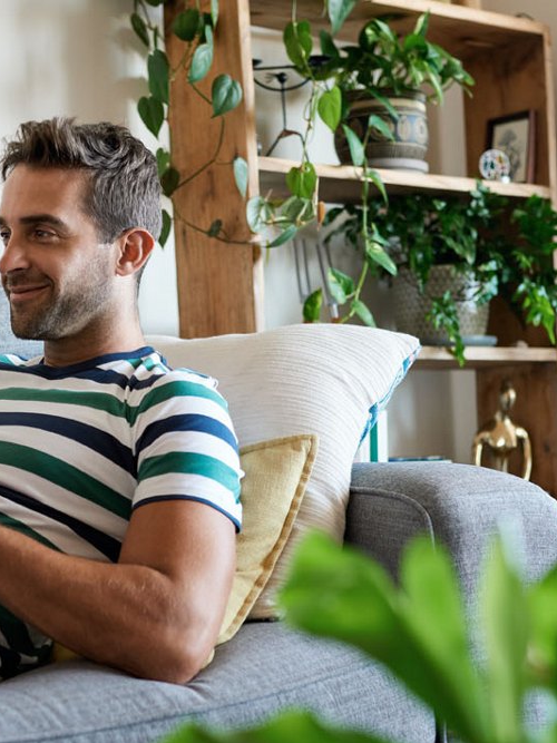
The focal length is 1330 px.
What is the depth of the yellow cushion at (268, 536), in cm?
168.6
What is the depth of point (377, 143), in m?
2.80
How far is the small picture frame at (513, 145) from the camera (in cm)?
299.8
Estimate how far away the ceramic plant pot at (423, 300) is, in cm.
290.0
